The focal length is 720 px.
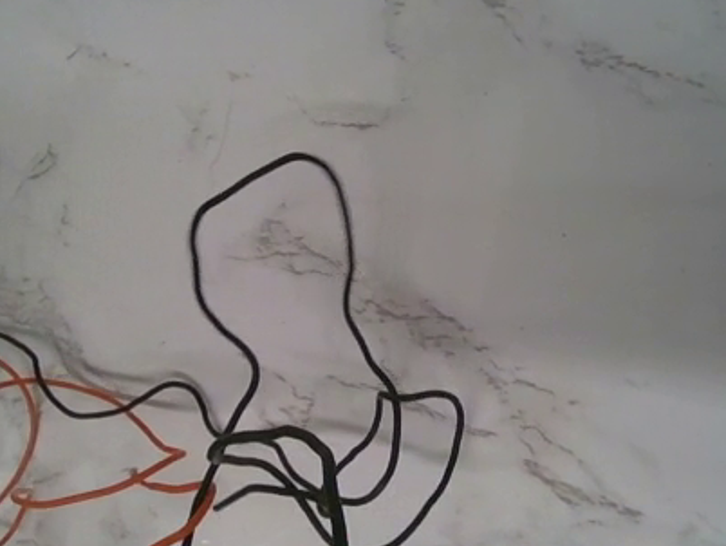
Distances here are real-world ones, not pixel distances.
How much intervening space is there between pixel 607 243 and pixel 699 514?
68 millimetres

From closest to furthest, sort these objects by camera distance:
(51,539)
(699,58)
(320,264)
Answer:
(699,58) < (320,264) < (51,539)

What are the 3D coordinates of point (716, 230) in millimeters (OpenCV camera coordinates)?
(83, -10, 171)

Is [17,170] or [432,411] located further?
[17,170]

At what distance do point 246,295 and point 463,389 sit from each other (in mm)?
67

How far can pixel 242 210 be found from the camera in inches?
8.16

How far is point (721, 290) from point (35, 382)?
20.1 centimetres

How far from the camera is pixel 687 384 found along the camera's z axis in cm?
17.0

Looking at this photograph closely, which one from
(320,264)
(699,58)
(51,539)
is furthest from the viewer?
(51,539)

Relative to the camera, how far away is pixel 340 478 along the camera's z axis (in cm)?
19.3

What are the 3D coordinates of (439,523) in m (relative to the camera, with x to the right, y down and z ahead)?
(0.020, 0.066, 0.185)

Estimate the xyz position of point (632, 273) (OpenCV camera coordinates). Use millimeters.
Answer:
(65, 0, 175)

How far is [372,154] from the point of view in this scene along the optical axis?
19.7 cm

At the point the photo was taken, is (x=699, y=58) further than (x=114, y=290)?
No

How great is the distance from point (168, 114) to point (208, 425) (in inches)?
3.71

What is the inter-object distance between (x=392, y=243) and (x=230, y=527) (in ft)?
0.310

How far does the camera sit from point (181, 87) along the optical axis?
21.6 centimetres

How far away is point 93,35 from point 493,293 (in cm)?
15.0

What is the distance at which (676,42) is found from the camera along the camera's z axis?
176 mm

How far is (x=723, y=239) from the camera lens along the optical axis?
0.558 ft

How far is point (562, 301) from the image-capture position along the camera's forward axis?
18.0 cm

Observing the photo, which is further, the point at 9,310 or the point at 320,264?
the point at 9,310

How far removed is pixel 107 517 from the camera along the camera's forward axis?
0.704 feet
